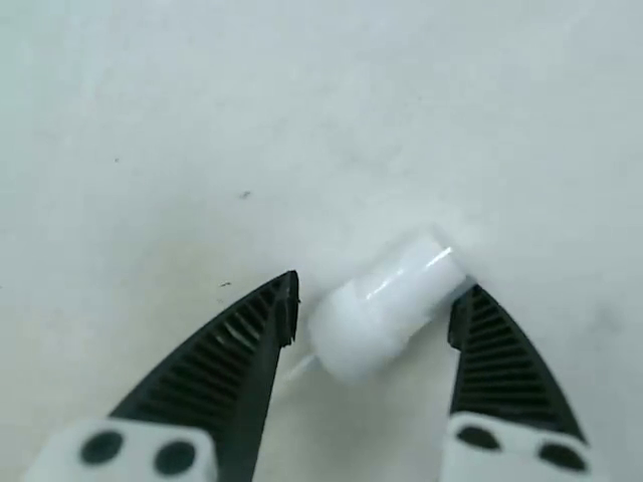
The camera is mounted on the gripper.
In the actual world, the spot at pixel (502, 259) is how far from the spot at pixel (300, 56)?
1: 15.6 cm
2: 29.2 cm
3: 8.4 cm
Answer: 3
Range to the spot at pixel (339, 148)?
1: 6.9 cm
2: 13.6 cm
Answer: 2
Find the distance between the spot at pixel (381, 115) and the spot at pixel (89, 310).
1: 8.5 cm
2: 12.4 cm
3: 18.1 cm
4: 5.9 cm
Answer: 2
Is the distance from the camera to the spot at pixel (89, 310) greater than the distance to the spot at pixel (449, 19)?
1: Yes
2: No
Answer: 1
Estimate the distance from the camera to the spot at pixel (502, 259).
1: 13.3 cm
2: 8.0 cm
3: 22.1 cm
Answer: 1
